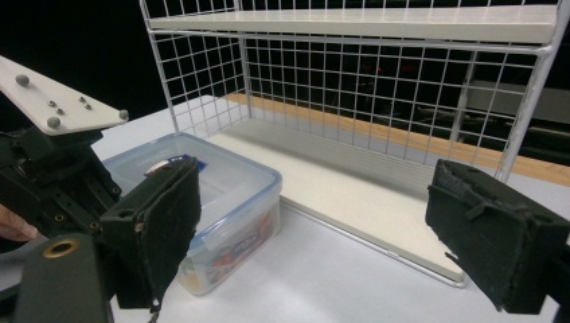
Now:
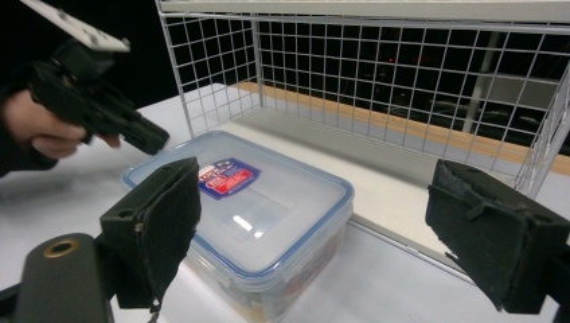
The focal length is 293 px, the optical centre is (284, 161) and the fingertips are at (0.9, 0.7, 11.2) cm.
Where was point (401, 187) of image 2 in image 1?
[382, 193]
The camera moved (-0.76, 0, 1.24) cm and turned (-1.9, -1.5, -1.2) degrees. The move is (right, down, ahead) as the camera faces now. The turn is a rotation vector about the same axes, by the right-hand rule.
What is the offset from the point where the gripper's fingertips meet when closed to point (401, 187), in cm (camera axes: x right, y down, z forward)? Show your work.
In image 1: (382, 193)
Lens distortion: small
With the camera's turn undone = (382, 193) rotated by (1.9, 1.5, 1.2) degrees = (390, 186)
Shift in x = 390 - 401 = -11 px
Pixels from centre = 390 - 284 = 106 px
Depth = (focal length * move right - pixels from centre * move ahead) / shift = (293 * (-0.76) - 106 * 1.24) / (-11) = (-222.68 - 131.44) / (-11) = -354.12 / (-11) = 32.2 cm
Right of the camera = (x - centre x) * depth / focal length = (401 - 284) * 32.2 / 293 = 12.9 cm
Down from the camera = (y - centre y) * depth / focal length = (187 - 161) * 32.2 / 293 = 2.9 cm
From the fingertips = (right, down, depth) - fingertips = (12.9, 2.9, 32.2) - (0.9, 0.7, 11.2) = (12.0, 2.2, 21.0) cm
Is that point where the fingertips would close? no
